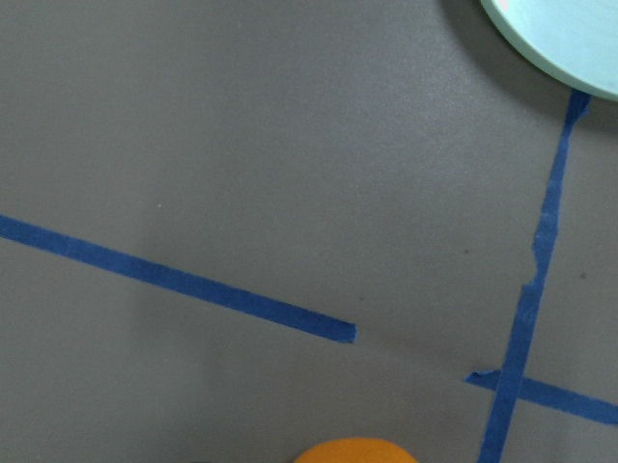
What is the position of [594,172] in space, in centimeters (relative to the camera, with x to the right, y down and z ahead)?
(13.4, -2.7, 21.1)

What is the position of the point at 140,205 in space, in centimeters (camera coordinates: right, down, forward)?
(-7.8, -1.1, 20.6)

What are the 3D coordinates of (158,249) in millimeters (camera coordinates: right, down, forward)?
(-69, 9, 204)

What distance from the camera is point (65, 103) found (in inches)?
8.33

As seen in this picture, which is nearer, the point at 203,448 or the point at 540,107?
the point at 203,448

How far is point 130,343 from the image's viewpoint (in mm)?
199

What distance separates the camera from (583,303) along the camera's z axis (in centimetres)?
20.3

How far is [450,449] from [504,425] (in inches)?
1.03

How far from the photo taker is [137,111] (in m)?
0.211

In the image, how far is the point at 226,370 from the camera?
19.8 centimetres

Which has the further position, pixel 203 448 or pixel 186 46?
pixel 186 46

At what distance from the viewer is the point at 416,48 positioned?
21.7 centimetres

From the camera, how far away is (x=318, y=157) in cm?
21.0

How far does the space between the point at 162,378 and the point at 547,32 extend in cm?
23.9

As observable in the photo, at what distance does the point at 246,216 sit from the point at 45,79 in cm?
11.8

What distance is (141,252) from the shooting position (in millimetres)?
203

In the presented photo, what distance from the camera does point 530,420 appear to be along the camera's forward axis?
0.647 ft

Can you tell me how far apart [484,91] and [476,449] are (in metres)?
0.165

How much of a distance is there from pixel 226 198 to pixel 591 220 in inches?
6.71

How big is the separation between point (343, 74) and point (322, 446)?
16.9cm
